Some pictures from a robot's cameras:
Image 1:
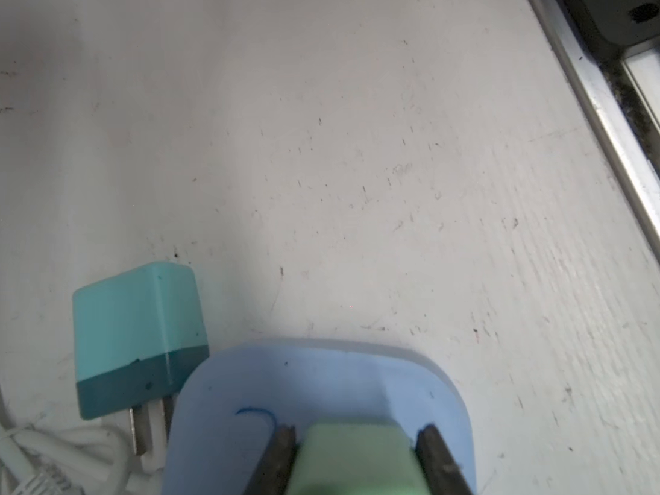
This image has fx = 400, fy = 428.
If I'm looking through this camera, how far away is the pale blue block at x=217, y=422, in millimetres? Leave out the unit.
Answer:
137
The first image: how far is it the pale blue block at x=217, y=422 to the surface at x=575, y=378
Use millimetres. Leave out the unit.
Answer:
122
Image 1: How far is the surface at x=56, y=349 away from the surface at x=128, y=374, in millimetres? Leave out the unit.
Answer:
63
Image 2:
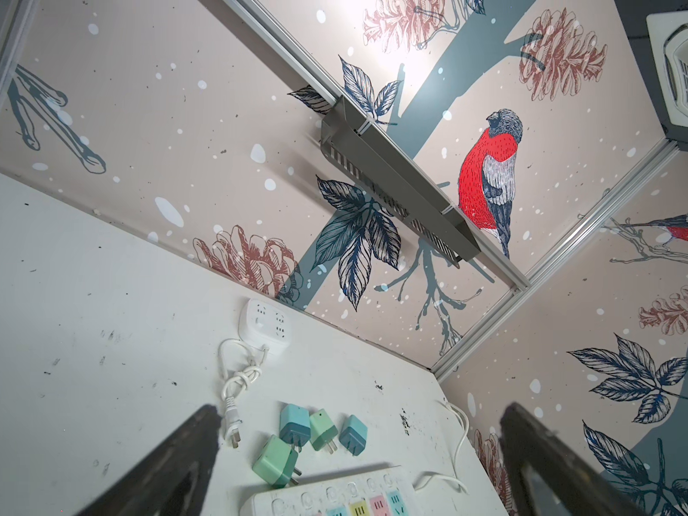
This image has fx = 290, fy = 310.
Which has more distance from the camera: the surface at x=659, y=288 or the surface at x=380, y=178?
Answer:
surface at x=659, y=288
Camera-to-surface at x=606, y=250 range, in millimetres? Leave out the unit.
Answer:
779
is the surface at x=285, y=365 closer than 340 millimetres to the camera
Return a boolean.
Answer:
false
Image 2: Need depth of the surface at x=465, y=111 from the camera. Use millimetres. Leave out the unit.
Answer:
633
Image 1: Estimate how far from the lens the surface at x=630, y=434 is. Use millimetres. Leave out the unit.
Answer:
136
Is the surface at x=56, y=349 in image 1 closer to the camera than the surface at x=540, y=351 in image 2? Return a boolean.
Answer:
true
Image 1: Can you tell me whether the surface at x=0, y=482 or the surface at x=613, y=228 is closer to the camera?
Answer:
surface at x=613, y=228
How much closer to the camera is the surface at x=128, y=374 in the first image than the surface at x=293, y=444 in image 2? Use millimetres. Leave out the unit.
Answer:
290
